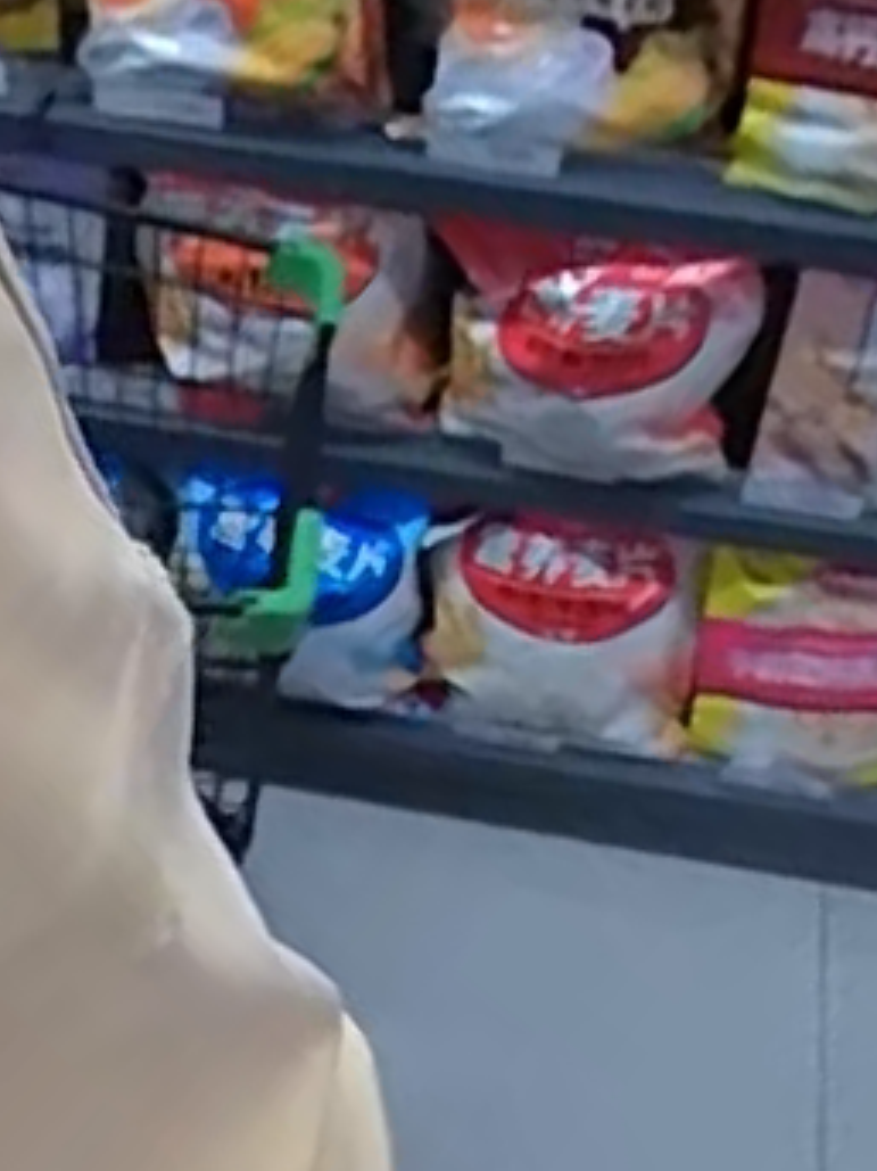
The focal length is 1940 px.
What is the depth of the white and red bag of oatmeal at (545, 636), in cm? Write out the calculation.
Endpoints: (424, 636), (695, 636)
Actual size ≈ 26.0 cm
Size in the image = 695 - 424 = 271 px
Depth = focal length × actual size / size in the image = 1940 × 26.0 / 271 = 186.1 cm
